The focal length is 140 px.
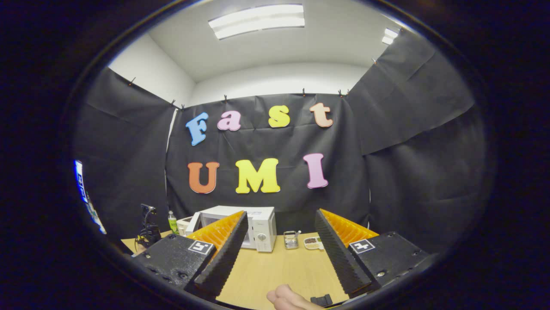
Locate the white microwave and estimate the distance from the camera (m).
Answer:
(260, 227), 0.590 m

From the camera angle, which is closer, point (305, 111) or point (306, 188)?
point (306, 188)

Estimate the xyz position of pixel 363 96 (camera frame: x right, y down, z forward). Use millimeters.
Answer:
(747, -595, 887)

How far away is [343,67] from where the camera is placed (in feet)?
5.797

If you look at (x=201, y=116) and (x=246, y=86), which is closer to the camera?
(x=201, y=116)

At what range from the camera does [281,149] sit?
1121 millimetres

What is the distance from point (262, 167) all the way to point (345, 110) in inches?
38.94

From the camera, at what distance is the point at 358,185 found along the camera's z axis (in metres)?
0.936

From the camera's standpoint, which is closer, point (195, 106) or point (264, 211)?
point (264, 211)

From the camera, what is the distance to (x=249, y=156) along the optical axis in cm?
111.0

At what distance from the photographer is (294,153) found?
109.4 centimetres

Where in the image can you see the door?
(194,221)

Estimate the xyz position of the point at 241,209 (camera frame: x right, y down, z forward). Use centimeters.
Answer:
(-23.4, 39.2, 84.6)

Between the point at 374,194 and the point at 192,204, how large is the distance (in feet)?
4.860

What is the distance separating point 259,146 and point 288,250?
0.897 metres

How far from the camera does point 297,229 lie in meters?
0.905

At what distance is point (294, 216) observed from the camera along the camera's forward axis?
0.944 metres

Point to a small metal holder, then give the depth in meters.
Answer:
[292,240], 0.648 meters

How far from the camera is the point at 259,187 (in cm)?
103.5

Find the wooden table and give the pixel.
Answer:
(279, 271)

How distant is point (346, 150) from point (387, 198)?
1.809 feet
